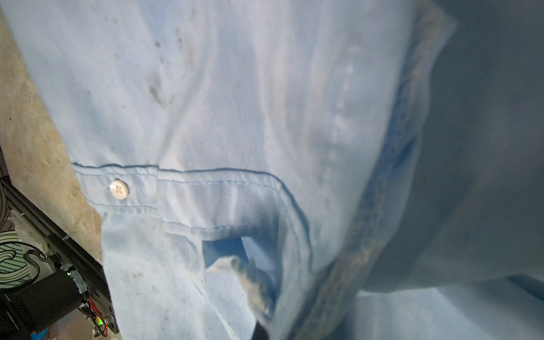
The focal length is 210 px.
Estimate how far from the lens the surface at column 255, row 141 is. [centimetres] 8.4 centimetres
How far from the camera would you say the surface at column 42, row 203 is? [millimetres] 377 millimetres
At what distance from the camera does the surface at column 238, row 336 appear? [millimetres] 127 millimetres
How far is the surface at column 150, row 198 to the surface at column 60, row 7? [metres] 0.090 metres
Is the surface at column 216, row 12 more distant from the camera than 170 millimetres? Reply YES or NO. NO
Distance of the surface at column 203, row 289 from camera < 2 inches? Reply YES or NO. NO
